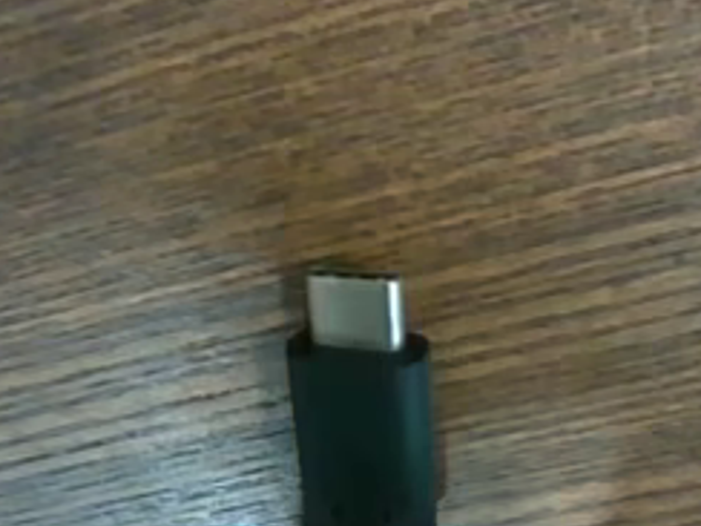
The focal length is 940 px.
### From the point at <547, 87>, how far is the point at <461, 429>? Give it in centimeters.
3.3 cm.

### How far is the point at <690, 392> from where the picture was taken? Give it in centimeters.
8.2 cm.

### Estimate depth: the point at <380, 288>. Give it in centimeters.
7.9 cm.

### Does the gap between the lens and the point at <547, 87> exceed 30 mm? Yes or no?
Yes.

